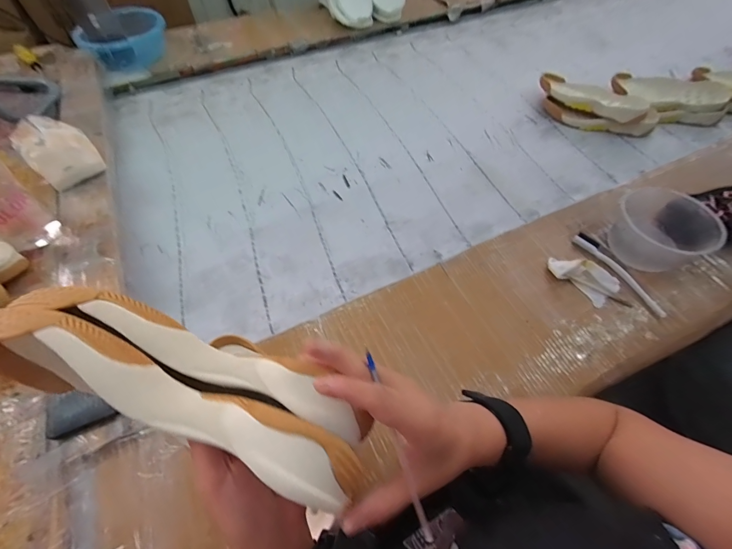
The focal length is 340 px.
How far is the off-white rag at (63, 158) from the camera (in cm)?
63.4
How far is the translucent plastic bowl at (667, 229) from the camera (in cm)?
54.7
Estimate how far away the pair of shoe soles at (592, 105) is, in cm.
85.0
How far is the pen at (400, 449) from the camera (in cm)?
21.8
